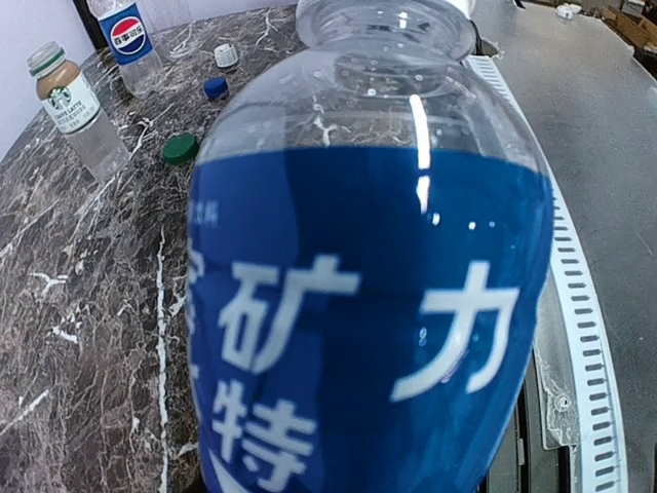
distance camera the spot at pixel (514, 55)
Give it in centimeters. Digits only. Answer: 40.5
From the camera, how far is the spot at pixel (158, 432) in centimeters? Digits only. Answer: 20.2
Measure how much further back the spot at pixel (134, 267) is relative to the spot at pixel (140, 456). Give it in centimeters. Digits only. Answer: 8.7
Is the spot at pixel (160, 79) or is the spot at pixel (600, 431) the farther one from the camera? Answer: spot at pixel (160, 79)
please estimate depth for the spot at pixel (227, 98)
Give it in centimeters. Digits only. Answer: 40.5
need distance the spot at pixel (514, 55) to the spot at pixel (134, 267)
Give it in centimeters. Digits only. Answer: 54.9
